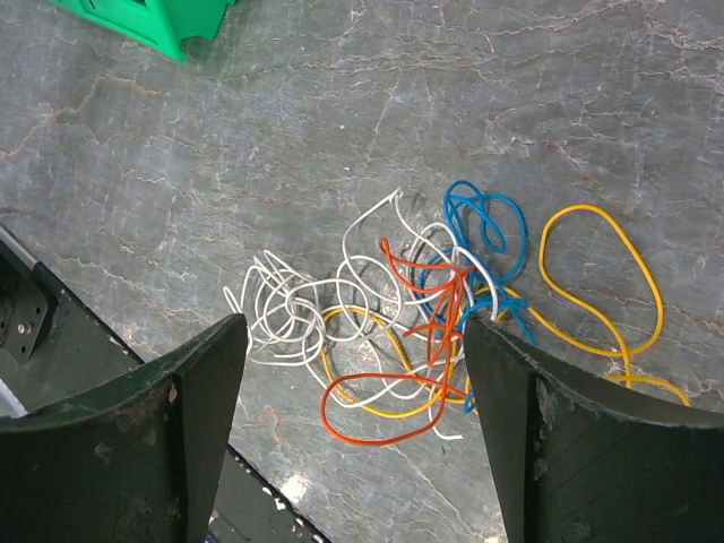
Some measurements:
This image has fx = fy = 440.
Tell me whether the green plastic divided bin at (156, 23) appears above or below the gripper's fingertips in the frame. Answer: above
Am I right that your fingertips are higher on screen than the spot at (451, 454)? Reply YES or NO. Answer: YES
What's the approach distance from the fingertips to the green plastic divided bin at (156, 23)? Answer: about 21.3cm
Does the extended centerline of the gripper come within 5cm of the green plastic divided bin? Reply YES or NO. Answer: NO
